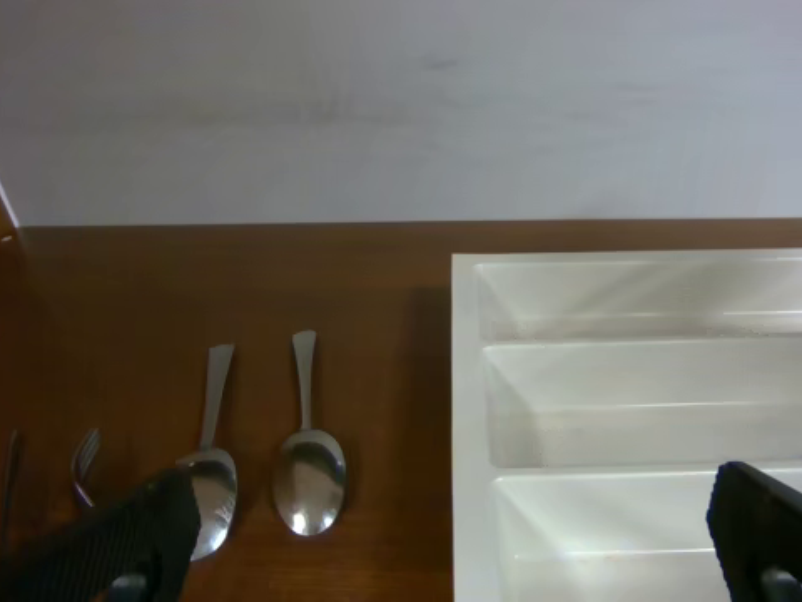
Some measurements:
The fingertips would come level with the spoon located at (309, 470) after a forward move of 0.157 metres.
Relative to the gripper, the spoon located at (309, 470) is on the left.
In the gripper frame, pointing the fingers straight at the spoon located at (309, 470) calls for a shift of 0.082 metres left and 0.143 metres down.
